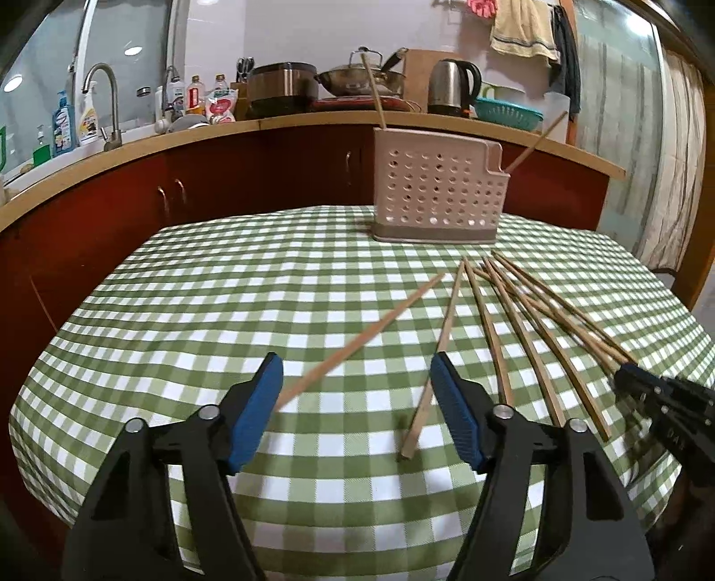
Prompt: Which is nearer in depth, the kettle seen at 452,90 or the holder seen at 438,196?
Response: The holder is closest.

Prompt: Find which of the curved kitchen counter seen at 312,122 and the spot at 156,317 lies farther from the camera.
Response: Farther: the curved kitchen counter seen at 312,122

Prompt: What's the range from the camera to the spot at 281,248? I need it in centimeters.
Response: It's roughly 33.8 centimeters from the lens.

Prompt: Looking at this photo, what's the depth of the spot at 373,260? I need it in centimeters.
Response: The depth is 31.3 centimeters.

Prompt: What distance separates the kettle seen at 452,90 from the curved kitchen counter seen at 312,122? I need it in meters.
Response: Roughly 0.461 meters in a straight line.

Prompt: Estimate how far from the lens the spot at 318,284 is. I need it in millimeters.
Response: Maybe 271 millimeters.

